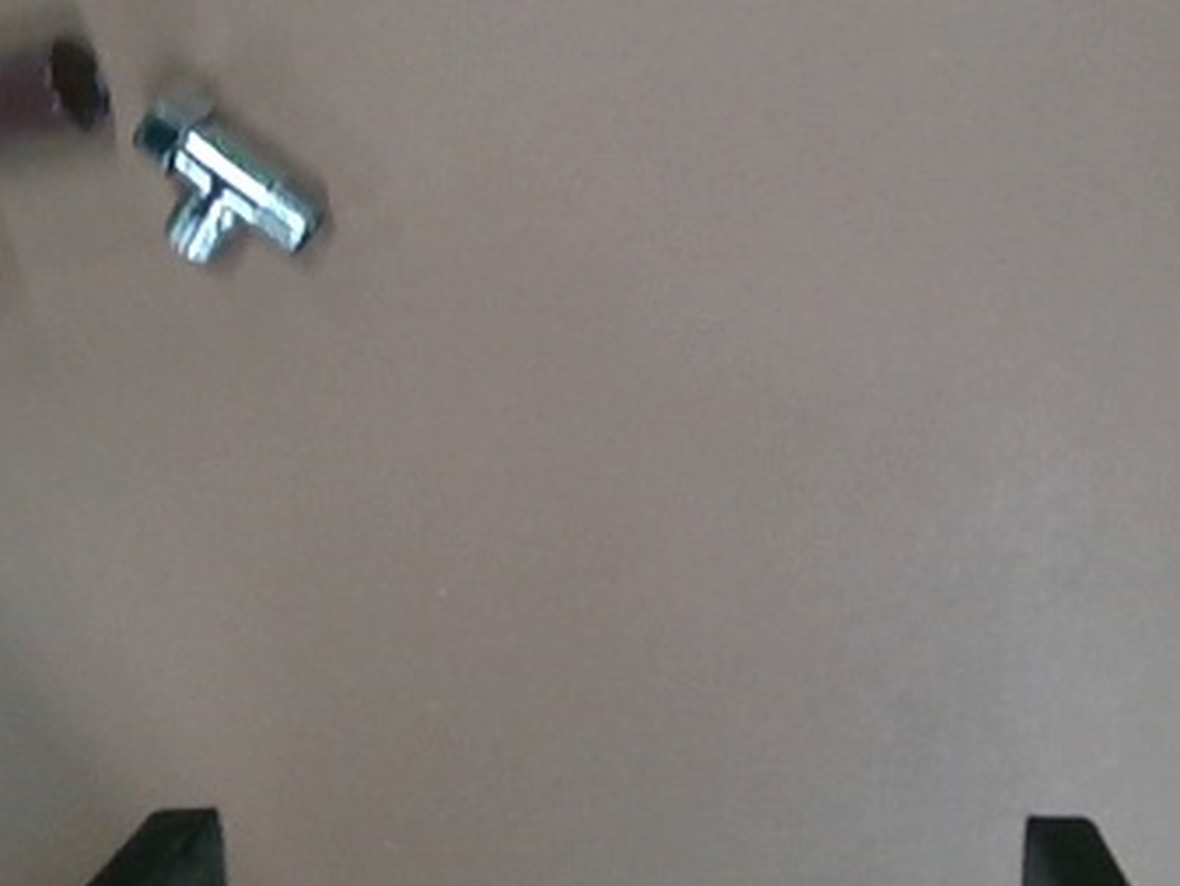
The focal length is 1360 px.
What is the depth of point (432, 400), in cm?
44.0
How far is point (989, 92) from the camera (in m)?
0.399
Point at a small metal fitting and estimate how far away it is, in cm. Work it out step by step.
Location: (243, 187)
Edge pixels: (138, 136), (278, 247)
Apparent size = sqrt((278 - 138)**2 + (247 - 136)**2) = 179 px
Physical size ~ 5.3 cm
Depth = focal length * physical size / apparent size = 1360 * 5.3 / 179 = 40.3 cm
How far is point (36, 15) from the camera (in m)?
0.422
